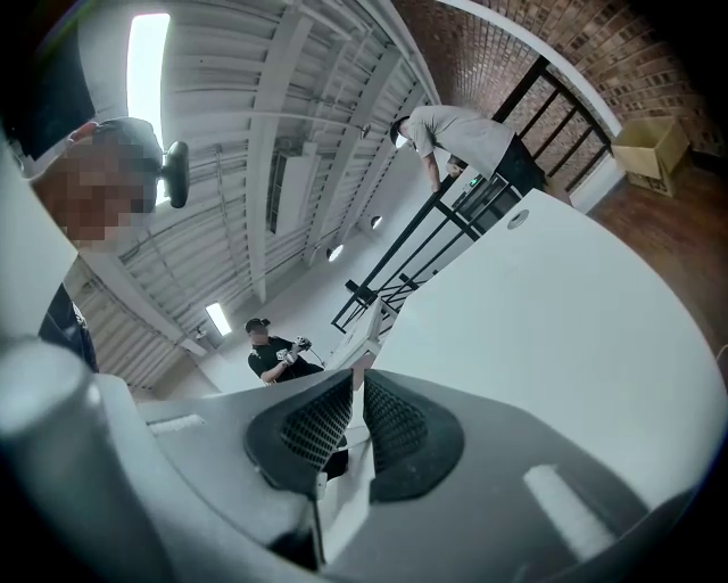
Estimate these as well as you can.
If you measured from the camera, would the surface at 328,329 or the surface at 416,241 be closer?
The surface at 328,329 is the nearer one.
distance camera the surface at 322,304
It's 456 cm away.
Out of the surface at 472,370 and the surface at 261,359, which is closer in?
I'd say the surface at 472,370.
